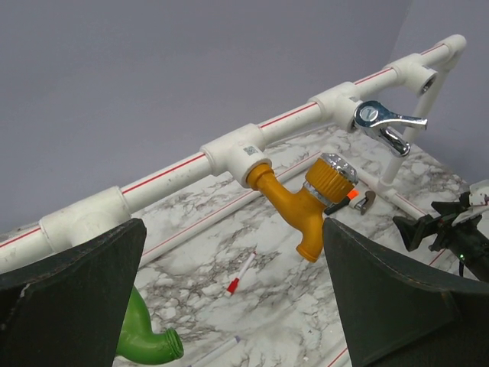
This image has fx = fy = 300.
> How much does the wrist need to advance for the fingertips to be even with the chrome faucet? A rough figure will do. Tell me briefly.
16 centimetres along the approach axis.
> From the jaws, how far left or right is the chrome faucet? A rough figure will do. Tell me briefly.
From here, 13 centimetres to the right.
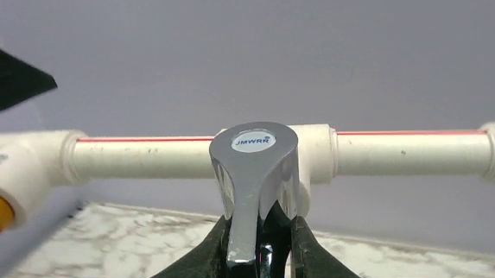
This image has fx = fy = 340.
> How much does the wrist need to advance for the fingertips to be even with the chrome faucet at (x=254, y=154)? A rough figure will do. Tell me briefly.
2 centimetres along the approach axis.
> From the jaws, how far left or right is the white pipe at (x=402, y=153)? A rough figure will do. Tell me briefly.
From here, 7 centimetres to the right.
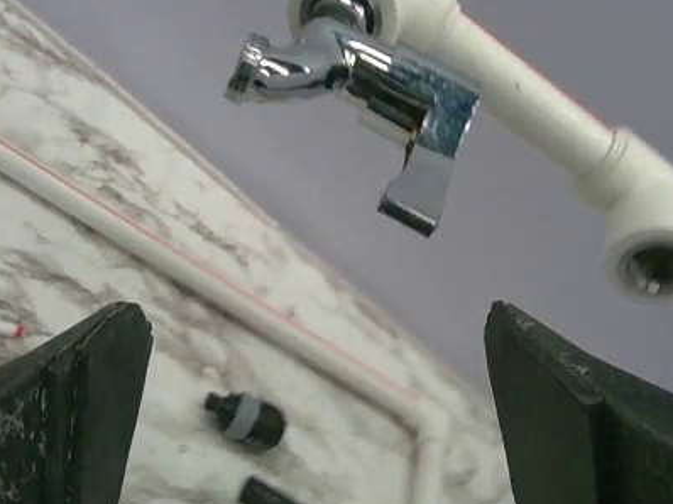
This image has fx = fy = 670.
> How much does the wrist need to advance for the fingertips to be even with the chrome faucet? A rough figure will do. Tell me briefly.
7 centimetres along the approach axis.
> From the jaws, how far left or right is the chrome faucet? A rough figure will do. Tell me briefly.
From here, 3 centimetres to the right.
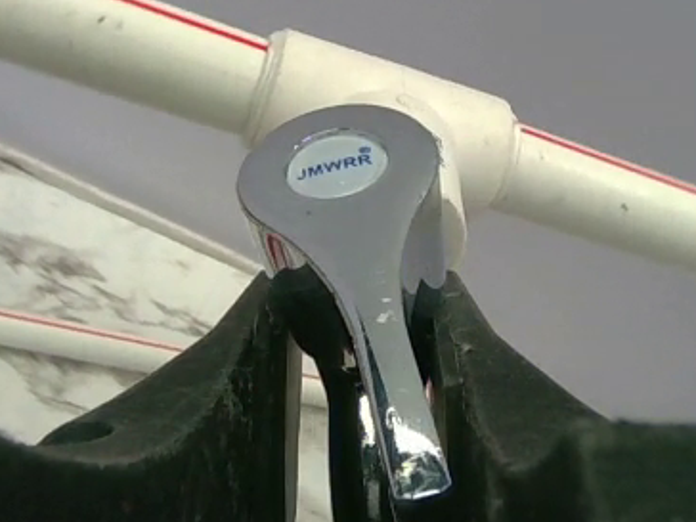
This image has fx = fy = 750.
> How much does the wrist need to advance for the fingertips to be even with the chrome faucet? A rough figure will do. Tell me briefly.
1 centimetre along the approach axis.
